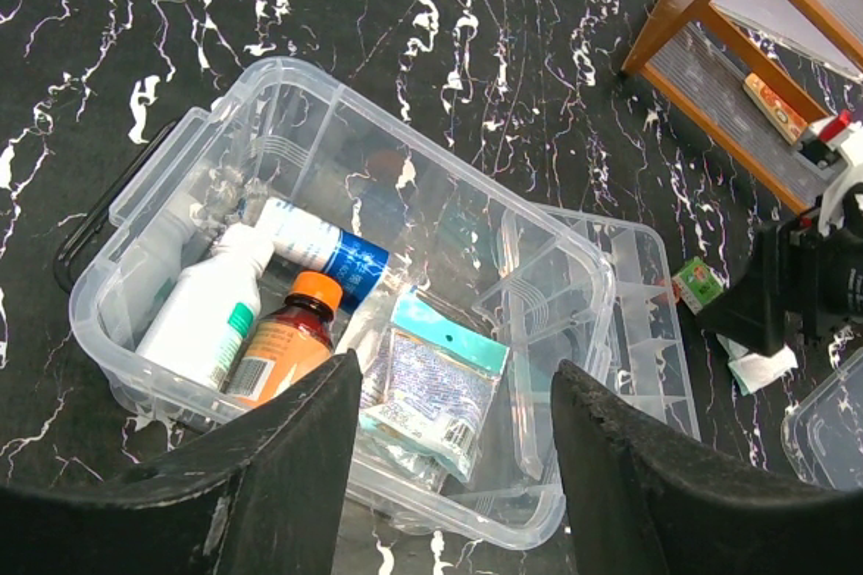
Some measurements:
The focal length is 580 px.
Question: How much approach distance remains between the fingertips and the orange-capped brown bottle at (291, 343)?
Answer: Around 94 mm

Question: How far do I shift left or right to line up with the orange-capped brown bottle at (291, 343)?
Answer: Left by 88 mm

Question: How far must I translate sideways so my jaws align with the orange cap at (312, 284)?
Answer: Left by 84 mm

Question: By how much should the gripper move forward to bring its tips level with the orange cap at (312, 284)?
Answer: Around 135 mm

Question: What's the approach distance from the fingertips to the white bottle at (194, 338)?
Answer: Around 83 mm

Question: On which side, left or right, of the fingers is the white bottle at (194, 338)?
Answer: Left

